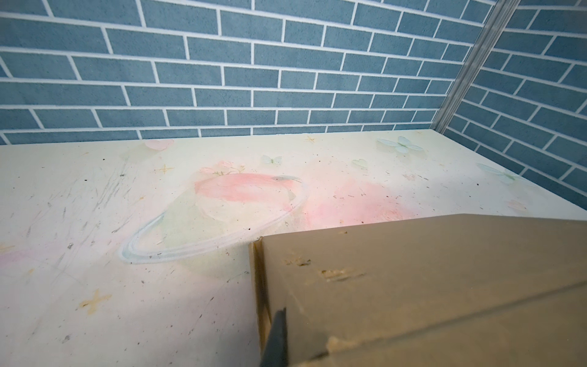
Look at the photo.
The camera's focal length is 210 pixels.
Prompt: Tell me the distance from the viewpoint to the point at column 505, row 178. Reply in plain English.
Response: In camera coordinates, the point at column 505, row 178 has a depth of 48.3 cm.

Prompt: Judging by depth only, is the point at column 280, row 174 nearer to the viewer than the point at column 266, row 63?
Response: Yep.

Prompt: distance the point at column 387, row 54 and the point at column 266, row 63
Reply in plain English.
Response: Measured point to point, the point at column 387, row 54 and the point at column 266, row 63 are 32.2 cm apart.

